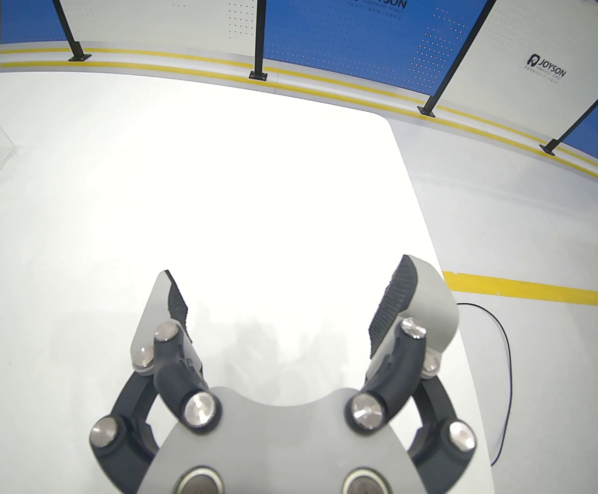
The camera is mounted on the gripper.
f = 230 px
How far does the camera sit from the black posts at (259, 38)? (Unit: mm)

1575 millimeters

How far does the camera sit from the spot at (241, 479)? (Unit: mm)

46 millimeters

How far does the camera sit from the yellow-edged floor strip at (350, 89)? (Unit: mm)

1883 millimeters

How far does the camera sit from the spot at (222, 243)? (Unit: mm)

227 millimeters

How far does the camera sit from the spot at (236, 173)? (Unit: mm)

288 millimeters

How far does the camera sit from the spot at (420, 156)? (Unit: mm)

1548 millimeters

